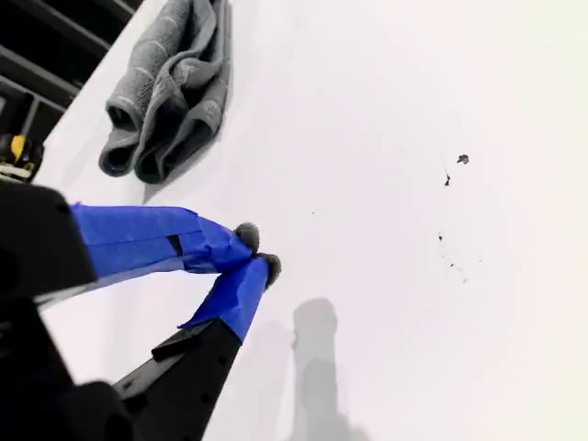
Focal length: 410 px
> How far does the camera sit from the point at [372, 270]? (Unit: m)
0.144 meters.
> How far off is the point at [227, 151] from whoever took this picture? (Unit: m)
Roughly 0.240 meters.
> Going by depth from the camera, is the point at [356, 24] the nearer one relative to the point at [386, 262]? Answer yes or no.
No.
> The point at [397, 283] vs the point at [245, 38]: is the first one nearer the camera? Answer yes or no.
Yes.
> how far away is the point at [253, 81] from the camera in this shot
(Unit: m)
Close to 0.244 meters.
